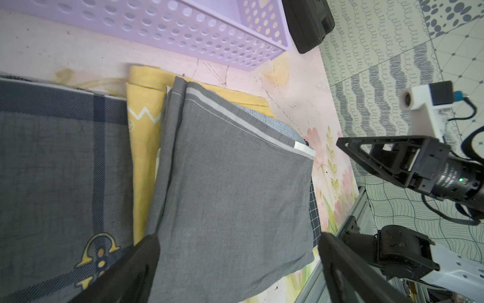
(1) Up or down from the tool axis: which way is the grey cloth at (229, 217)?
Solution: down
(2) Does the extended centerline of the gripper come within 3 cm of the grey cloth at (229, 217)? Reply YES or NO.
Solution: NO
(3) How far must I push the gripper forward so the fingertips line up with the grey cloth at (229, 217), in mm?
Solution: 73 mm
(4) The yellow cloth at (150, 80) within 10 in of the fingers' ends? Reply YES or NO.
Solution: YES
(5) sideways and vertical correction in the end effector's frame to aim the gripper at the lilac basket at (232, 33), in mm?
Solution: left by 8 mm / up by 111 mm
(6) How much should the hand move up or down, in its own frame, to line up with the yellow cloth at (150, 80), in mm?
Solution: up by 67 mm
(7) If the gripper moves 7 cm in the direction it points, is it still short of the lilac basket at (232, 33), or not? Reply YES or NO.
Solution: YES
